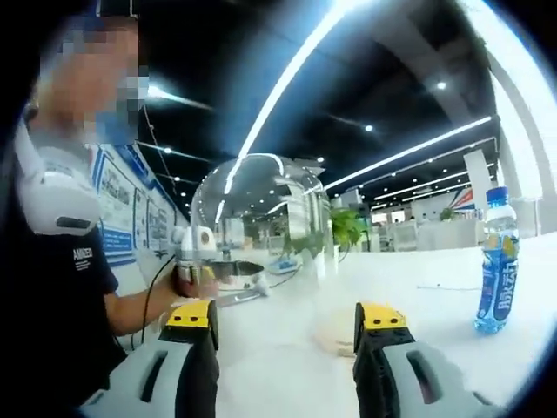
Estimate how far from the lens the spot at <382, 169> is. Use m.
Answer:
It's roughly 4.329 m from the lens.
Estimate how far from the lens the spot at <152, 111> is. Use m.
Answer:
It's roughly 1.958 m from the lens.
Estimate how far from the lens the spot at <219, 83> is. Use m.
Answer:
It's roughly 1.844 m from the lens.
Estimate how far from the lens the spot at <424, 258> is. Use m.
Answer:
It's roughly 0.709 m from the lens.
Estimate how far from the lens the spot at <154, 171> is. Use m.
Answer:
It's roughly 3.404 m from the lens.
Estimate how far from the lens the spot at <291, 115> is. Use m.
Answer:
It's roughly 2.722 m from the lens.
